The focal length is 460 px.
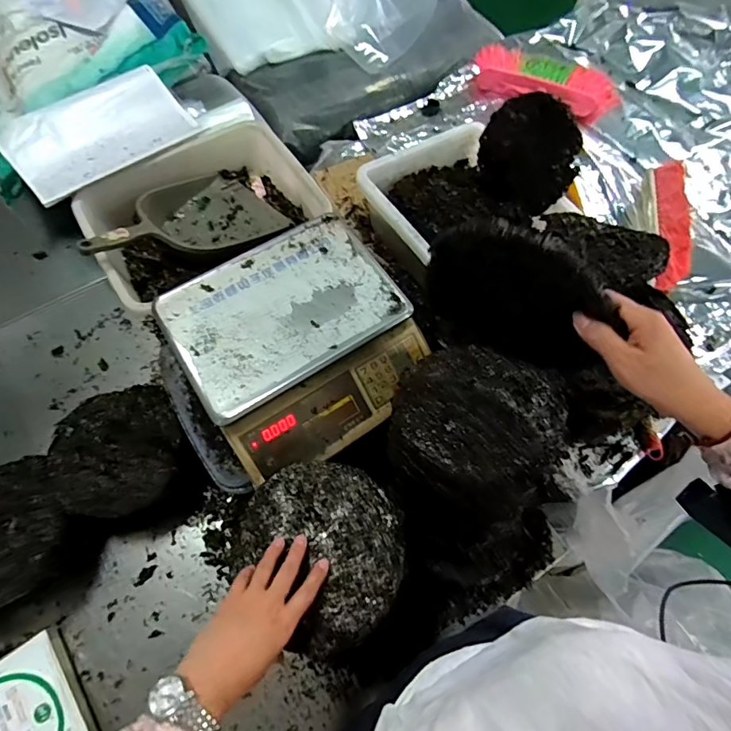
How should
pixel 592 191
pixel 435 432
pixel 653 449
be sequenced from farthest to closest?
pixel 592 191 > pixel 653 449 > pixel 435 432

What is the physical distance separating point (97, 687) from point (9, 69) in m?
1.312

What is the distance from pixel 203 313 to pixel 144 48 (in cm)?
76.8

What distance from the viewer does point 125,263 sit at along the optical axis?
887 mm

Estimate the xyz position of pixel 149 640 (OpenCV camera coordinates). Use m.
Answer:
(-0.355, 0.453, 0.749)

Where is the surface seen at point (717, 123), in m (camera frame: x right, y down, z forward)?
(0.810, -0.558, 1.051)

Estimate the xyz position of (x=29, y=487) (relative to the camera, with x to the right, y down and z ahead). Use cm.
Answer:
(-55.4, 20.1, 75.0)

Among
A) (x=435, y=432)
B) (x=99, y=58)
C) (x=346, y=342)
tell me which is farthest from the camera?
(x=99, y=58)

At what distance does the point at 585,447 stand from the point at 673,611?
0.857 metres

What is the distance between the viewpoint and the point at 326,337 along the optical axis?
2.141 ft

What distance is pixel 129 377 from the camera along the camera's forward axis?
938 millimetres

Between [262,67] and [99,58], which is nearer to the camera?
[99,58]

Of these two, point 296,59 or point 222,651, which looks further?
point 296,59

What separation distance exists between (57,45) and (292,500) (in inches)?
47.57

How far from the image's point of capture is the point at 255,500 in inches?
22.47

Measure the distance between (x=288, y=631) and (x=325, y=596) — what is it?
7.5 centimetres

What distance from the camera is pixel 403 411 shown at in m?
0.576

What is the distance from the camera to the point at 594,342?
15.71 inches

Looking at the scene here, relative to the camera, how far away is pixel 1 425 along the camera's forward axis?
907 mm

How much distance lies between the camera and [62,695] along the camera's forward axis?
0.678m

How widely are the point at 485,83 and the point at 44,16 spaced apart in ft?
3.563

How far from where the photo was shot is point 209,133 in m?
0.924
